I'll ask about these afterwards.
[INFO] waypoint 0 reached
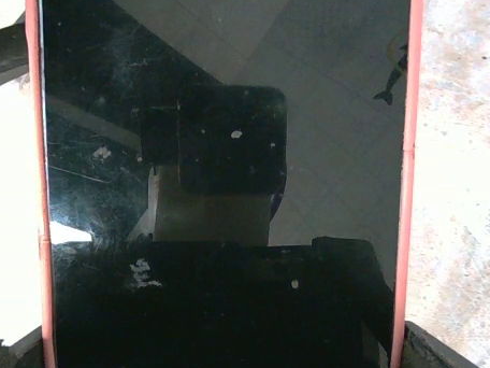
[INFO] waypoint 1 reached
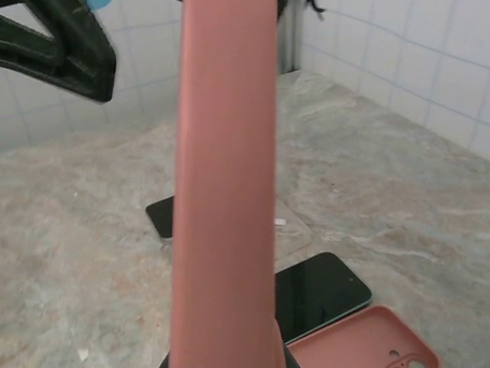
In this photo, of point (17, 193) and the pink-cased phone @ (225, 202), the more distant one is point (17, 193).
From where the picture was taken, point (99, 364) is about 34.4 centimeters away.
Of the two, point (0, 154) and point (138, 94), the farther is point (138, 94).
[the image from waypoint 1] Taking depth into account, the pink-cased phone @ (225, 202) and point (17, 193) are 59.4 centimeters apart.
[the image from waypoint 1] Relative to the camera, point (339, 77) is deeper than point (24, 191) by 25.0 centimeters.
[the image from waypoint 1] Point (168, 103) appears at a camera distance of 81.0 centimeters.
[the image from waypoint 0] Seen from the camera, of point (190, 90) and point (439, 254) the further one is point (439, 254).
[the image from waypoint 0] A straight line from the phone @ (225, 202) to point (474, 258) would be 16.1 centimeters long.
